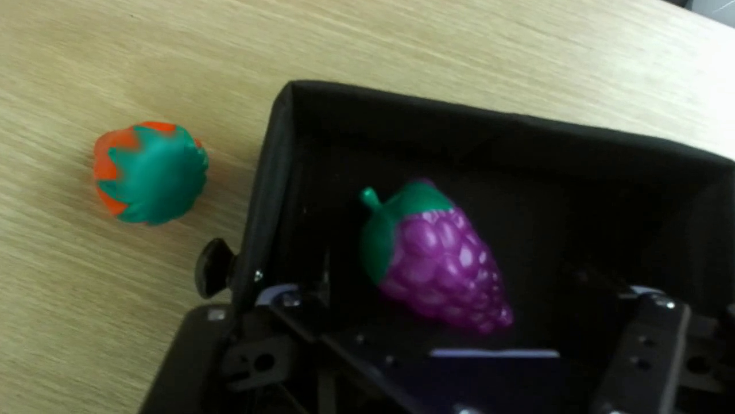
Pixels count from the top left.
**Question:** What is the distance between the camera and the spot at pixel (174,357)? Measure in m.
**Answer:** Close to 0.091 m.

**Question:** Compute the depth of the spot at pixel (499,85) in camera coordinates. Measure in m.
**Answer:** About 0.214 m from the camera.

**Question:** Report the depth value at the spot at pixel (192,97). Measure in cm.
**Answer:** The camera is 20.3 cm from the spot at pixel (192,97).

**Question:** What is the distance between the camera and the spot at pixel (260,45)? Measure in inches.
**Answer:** It's about 8.2 in away.

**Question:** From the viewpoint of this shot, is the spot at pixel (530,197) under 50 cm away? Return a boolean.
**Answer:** true

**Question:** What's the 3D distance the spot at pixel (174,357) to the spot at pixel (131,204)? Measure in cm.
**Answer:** I get 9.3 cm.

